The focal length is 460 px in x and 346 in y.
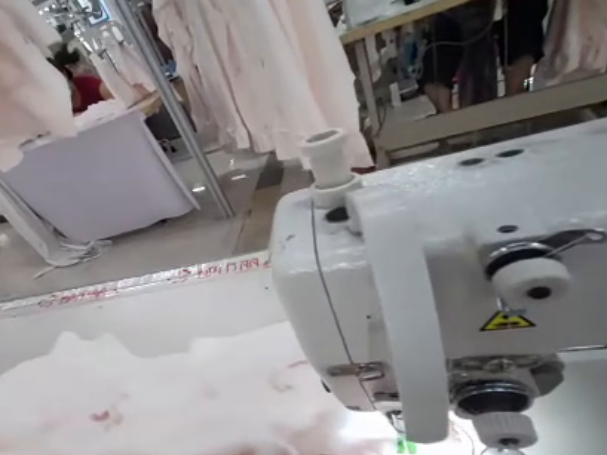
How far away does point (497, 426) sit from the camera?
168 millimetres

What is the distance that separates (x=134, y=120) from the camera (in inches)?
87.45

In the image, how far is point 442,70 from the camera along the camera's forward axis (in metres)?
2.665

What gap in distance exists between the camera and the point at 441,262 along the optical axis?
0.156 meters

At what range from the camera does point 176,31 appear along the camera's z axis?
2513 millimetres

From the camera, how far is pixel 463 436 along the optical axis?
0.288 meters
